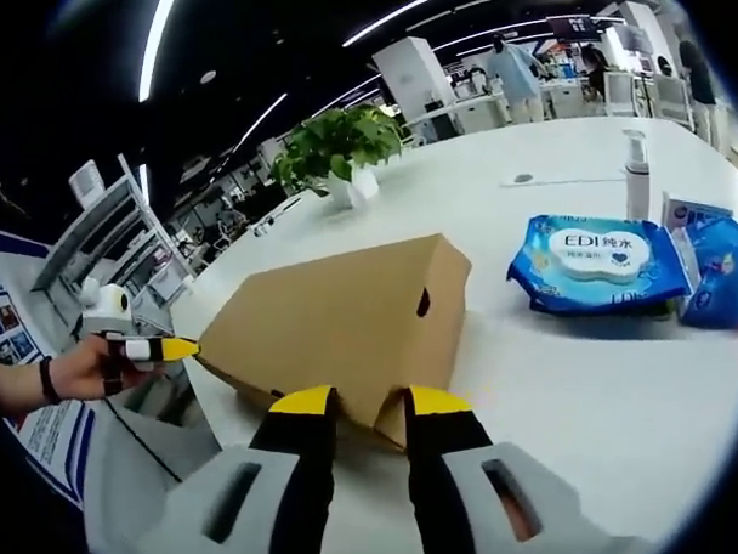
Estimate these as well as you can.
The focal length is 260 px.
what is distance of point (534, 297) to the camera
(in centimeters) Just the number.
18

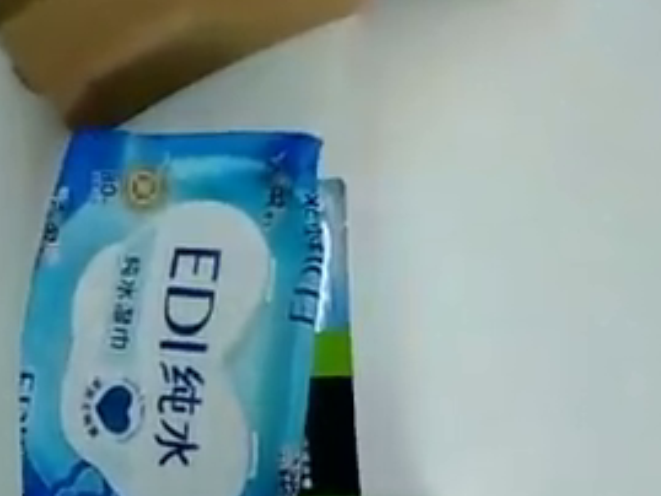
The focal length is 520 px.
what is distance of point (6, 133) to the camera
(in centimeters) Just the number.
25

